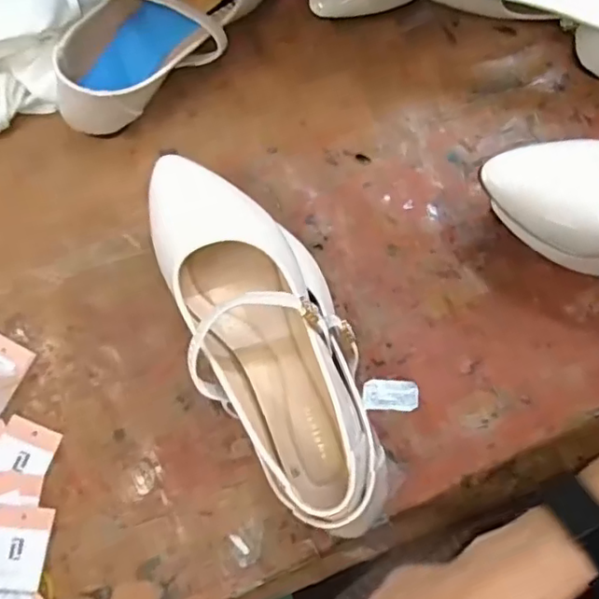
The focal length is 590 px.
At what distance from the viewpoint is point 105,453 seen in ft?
1.462

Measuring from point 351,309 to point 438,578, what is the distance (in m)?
0.185

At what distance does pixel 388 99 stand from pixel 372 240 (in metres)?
0.117

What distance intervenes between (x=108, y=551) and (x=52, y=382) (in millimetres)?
122

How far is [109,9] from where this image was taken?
0.454 metres

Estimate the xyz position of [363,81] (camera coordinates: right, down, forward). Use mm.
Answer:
(52, -177, 457)

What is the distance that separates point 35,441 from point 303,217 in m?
0.244

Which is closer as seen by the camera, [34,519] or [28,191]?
[34,519]

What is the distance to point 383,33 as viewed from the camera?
0.460m

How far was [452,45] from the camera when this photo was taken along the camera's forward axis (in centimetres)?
46.0

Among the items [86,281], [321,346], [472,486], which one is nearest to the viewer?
[321,346]

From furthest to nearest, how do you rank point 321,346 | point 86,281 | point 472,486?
point 86,281 → point 472,486 → point 321,346

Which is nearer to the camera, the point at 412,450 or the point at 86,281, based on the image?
the point at 412,450

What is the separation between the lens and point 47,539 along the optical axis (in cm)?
43.9

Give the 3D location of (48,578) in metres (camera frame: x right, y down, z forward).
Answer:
(-0.162, 0.180, 0.436)

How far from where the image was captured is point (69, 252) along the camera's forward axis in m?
0.473

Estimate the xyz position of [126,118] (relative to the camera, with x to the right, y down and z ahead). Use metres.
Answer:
(-0.129, -0.139, 0.450)

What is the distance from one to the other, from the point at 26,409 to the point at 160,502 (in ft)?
0.383

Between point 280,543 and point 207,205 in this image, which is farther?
point 280,543

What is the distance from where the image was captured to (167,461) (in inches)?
17.40

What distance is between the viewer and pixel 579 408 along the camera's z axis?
1.373 ft

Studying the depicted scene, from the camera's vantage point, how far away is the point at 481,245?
43.5cm

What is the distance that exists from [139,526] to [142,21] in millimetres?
378
